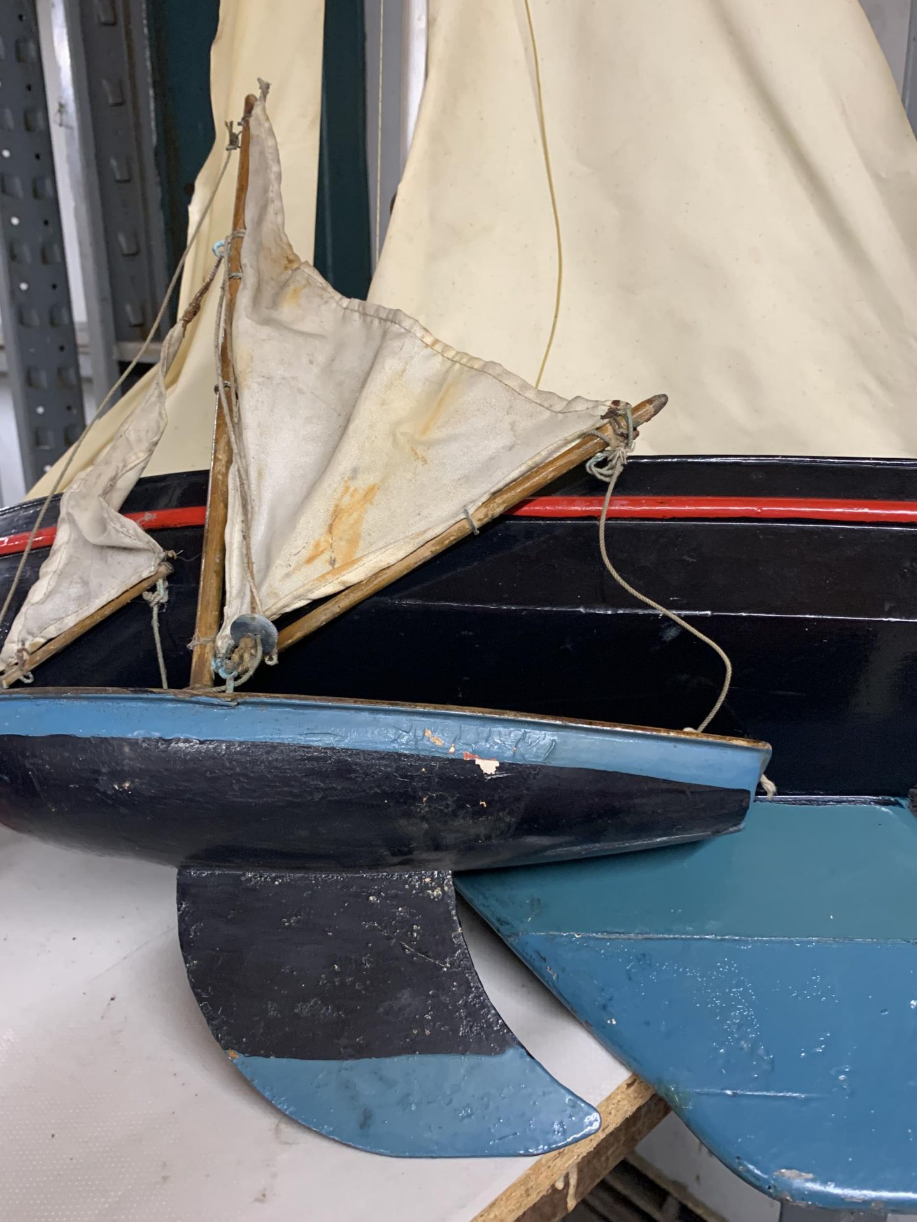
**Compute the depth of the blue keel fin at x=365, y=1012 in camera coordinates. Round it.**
34 cm

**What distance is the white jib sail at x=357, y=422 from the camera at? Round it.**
44 cm

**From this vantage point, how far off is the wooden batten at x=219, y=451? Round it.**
45 cm

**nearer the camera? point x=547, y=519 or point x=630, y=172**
point x=547, y=519

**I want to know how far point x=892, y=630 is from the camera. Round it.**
39 cm

